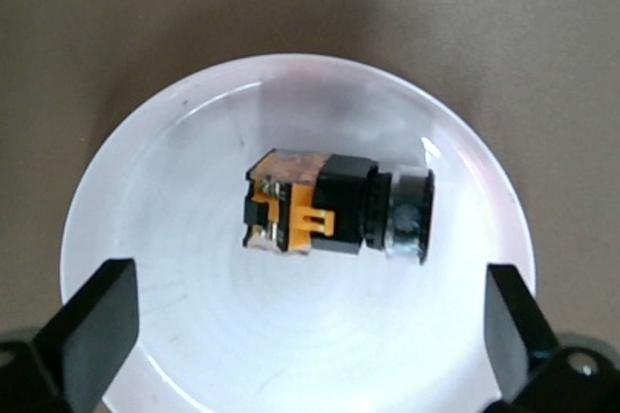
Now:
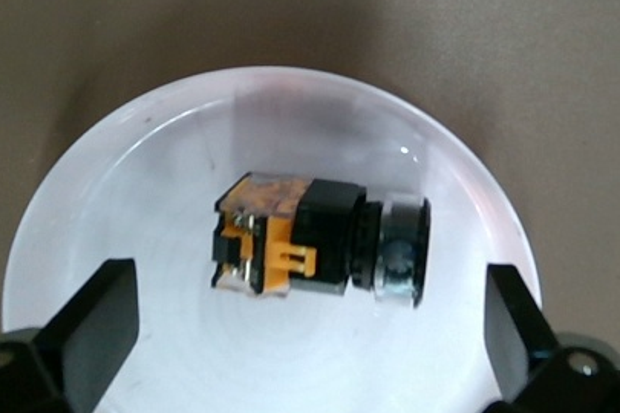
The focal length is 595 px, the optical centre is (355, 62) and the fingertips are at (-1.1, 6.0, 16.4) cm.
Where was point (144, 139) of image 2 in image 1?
[181, 121]
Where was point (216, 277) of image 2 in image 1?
[247, 238]
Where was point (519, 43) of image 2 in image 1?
[514, 33]
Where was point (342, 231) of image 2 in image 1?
[357, 197]
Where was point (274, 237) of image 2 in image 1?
[298, 202]
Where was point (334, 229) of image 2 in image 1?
[350, 195]
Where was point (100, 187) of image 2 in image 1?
[142, 164]
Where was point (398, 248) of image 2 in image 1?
[406, 211]
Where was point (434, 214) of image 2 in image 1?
[437, 185]
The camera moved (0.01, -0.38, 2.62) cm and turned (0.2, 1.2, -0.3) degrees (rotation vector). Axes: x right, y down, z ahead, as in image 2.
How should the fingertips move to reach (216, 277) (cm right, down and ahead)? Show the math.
Same point in image 1: (247, 238)
Lens distortion: small
Without the rotation = (247, 238) rotated by (-0.2, -1.2, 0.3) degrees = (233, 240)
Disparity in y = 240 - 277 = -37 px
Pixels from centre = 240 - 62 = 178 px
Depth = (focal length · move down - pixels from centre · move ahead) / disparity = (595 · (-0.38) - 178 · 2.62) / (-37) = (-226.1 - 466.36) / (-37) = -692.46 / (-37) = 18.7 cm
Right of the camera = (x - centre x) · depth / focal length = (216 - 355) · 18.7 / 595 = -4.4 cm
Down from the camera = (y - centre y) · depth / focal length = (277 - 62) · 18.7 / 595 = 6.8 cm
From the fingertips = (right, down, depth) - fingertips = (-4.4, 6.8, 18.7) - (-1.1, 6.0, 16.4) = (-3.3, 0.8, 2.3) cm
Would closing now pinch that exact spot? no
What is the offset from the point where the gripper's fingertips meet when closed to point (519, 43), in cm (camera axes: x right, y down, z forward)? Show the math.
Same point in image 1: (514, 33)
Lens distortion: small
Without the rotation = (514, 33) rotated by (-0.2, -1.2, 0.3) degrees = (501, 36)
Disparity in x = 501 - 519 = -18 px
Pixels from centre = 501 - 355 = 146 px
Depth = (focal length · move right - pixels from centre · move ahead) / disparity = (595 · 0.01 - 146 · 2.62) / (-18) = (5.95 - 382.52) / (-18) = -376.57 / (-18) = 20.9 cm
Right of the camera = (x - centre x) · depth / focal length = (519 - 355) · 20.9 / 595 = 5.8 cm
Down from the camera = (y - centre y) · depth / focal length = (43 - 62) · 20.9 / 595 = -0.7 cm
From the fingertips = (right, down, depth) - fingertips = (5.8, -0.7, 20.9) - (-1.1, 6.0, 16.4) = (6.9, -6.7, 4.5) cm
Would closing now pinch that exact spot? no
